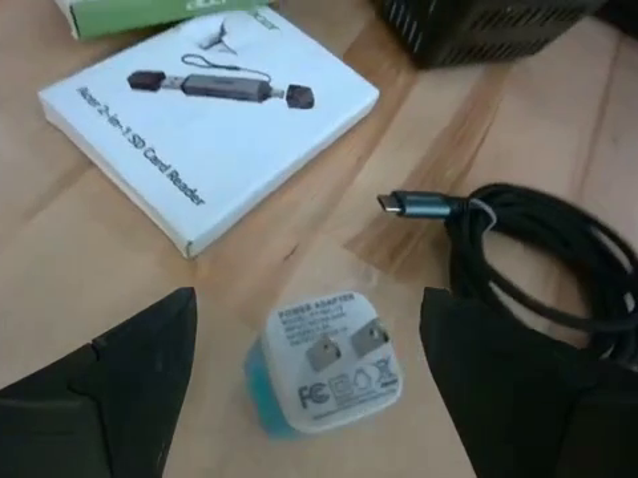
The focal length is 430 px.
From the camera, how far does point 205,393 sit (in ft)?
0.44

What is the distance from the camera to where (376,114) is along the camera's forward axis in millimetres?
215

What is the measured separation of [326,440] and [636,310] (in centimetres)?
12.9

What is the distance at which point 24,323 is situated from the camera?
0.417 feet

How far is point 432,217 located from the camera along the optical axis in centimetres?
16.7

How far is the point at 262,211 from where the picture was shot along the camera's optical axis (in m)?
0.17

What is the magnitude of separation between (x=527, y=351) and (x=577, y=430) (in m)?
0.01

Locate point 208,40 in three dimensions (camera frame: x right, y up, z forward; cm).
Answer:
(-4.9, 8.8, 18.7)

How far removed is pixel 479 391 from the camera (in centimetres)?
8.6

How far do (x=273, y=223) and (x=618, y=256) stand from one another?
15.6cm

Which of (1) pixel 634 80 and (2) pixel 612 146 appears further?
(1) pixel 634 80

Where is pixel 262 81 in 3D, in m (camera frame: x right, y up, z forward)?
(-0.025, 0.068, 0.184)

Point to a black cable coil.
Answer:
[558, 271]

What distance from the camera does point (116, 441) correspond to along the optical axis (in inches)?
2.35

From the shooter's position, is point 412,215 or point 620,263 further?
point 620,263

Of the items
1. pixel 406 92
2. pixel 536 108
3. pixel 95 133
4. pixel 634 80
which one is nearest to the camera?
pixel 95 133

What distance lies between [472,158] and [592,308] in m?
0.08

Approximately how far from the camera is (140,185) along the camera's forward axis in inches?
5.78
